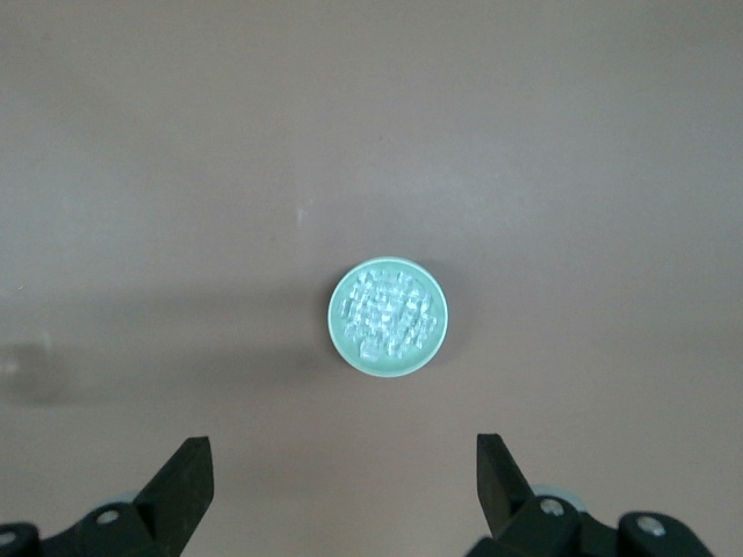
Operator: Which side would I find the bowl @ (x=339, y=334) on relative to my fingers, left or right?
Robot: Left, judging by the image.
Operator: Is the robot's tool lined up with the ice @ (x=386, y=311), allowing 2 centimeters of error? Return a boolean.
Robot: False
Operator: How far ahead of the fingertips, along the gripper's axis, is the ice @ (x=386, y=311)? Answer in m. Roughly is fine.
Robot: Roughly 0.37 meters.
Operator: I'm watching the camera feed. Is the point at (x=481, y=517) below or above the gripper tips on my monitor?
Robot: In the picture, the point at (x=481, y=517) is below the gripper tips.
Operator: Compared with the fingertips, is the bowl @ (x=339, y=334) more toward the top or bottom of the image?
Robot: The bowl @ (x=339, y=334) is closer to the top edge than the fingertips.
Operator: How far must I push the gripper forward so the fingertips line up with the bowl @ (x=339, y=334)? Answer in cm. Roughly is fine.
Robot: Approx. 36 centimeters.
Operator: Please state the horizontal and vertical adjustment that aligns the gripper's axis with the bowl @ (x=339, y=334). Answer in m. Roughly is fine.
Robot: It's 0.03 meters to the left and 0.05 meters down in the gripper's frame.
